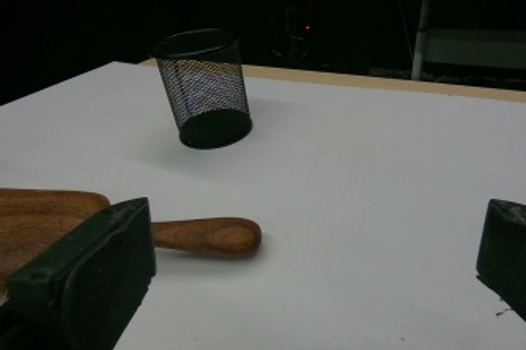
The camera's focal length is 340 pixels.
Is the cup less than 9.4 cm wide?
Yep
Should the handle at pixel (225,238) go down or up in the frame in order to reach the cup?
Up
